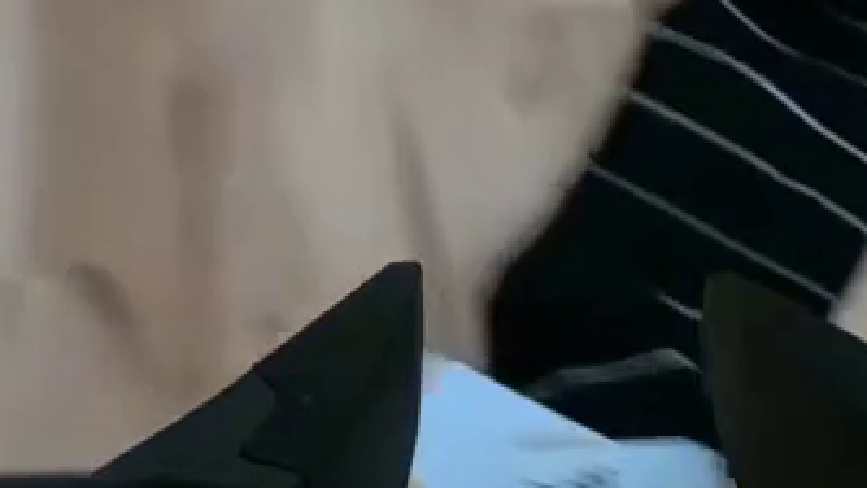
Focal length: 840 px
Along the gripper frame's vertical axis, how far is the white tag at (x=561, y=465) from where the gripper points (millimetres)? down by 76 mm
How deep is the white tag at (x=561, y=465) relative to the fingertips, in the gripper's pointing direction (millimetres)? ~58 mm
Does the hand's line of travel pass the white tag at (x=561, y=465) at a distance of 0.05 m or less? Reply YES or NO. NO
